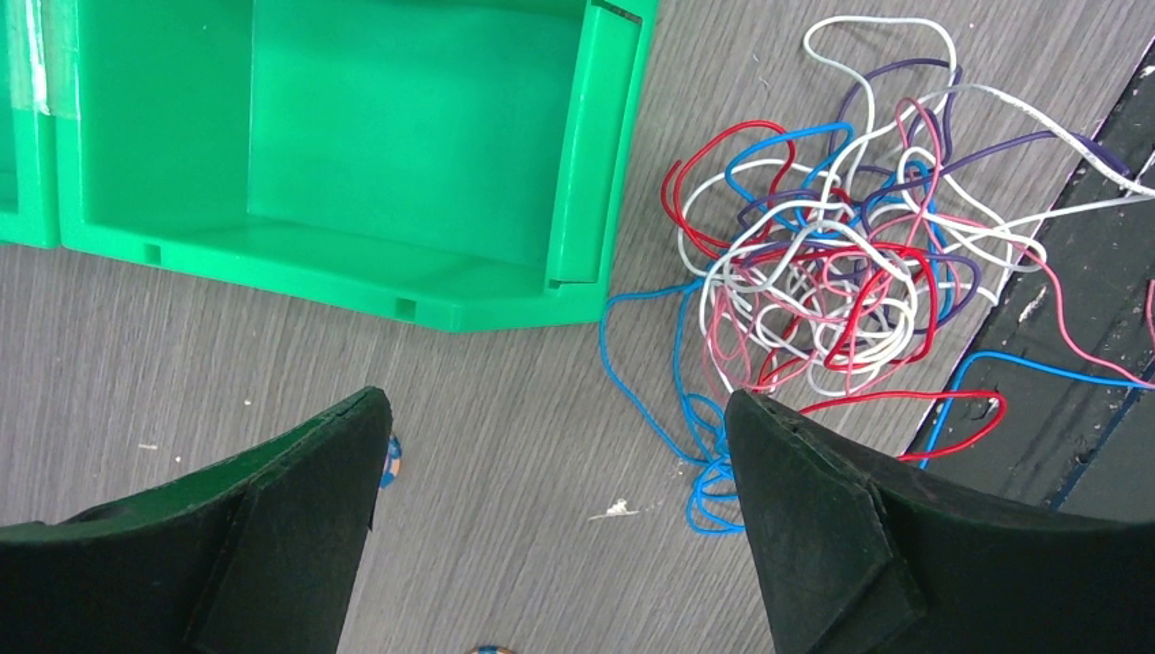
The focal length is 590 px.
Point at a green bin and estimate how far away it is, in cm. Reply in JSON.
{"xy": [354, 156], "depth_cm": 25.2}
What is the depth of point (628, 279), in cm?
24.9
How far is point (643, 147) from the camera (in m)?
0.236
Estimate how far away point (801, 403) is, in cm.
25.0
